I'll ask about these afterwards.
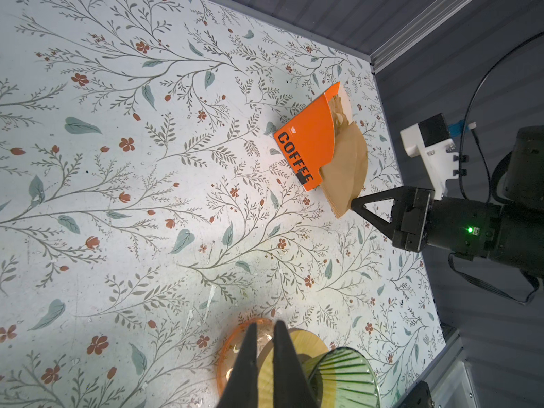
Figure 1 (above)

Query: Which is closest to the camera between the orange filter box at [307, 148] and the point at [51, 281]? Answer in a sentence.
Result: That would be the point at [51, 281].
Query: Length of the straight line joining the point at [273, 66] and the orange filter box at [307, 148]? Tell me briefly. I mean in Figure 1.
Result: Roughly 7.0 in.
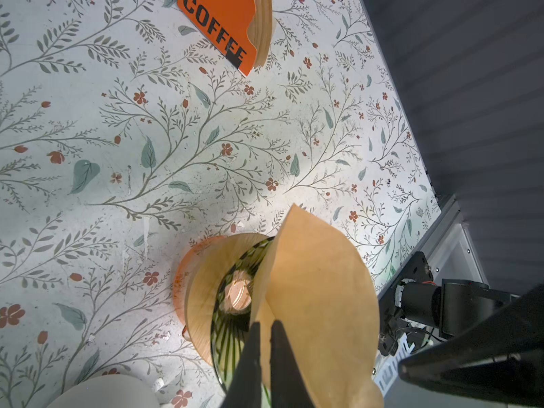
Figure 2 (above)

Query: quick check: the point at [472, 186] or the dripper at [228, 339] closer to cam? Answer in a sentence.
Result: The closer one is the dripper at [228, 339].
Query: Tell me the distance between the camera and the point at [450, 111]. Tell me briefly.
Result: Maybe 20.0 in.
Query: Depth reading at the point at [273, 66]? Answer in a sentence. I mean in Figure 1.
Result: I'd say 16.9 in.
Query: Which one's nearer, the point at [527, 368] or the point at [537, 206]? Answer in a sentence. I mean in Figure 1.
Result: It's the point at [537, 206].
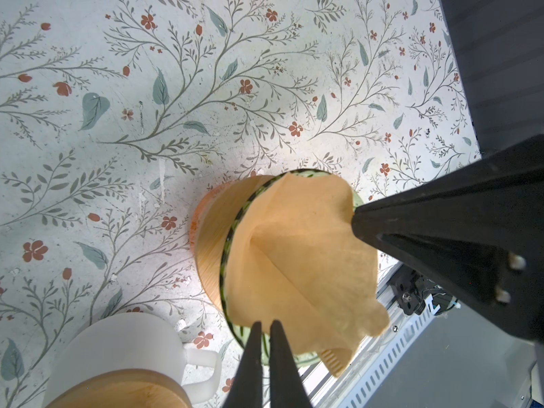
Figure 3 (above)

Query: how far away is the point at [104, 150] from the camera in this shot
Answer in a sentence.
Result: The camera is 8.0 in from the point at [104, 150].
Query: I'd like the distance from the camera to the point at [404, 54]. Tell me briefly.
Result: 14.7 in or so.
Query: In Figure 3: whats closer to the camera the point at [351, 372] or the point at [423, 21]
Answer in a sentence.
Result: The point at [351, 372] is closer to the camera.
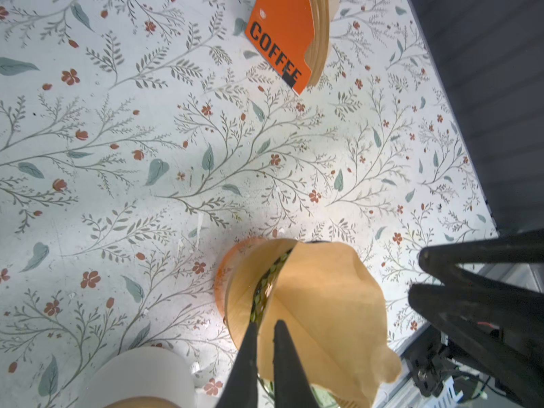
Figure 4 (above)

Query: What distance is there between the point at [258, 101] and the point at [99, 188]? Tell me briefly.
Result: About 8.6 in apart.
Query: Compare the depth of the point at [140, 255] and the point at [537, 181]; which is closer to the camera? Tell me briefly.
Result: Looks like the point at [140, 255].
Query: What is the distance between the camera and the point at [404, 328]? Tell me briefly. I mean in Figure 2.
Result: Maybe 16.4 in.
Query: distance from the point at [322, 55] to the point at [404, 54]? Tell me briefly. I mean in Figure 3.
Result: 6.6 in
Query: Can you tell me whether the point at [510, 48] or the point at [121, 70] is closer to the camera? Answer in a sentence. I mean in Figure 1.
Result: The point at [121, 70] is nearer the lens.
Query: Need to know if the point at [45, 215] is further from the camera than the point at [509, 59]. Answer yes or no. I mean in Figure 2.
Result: no
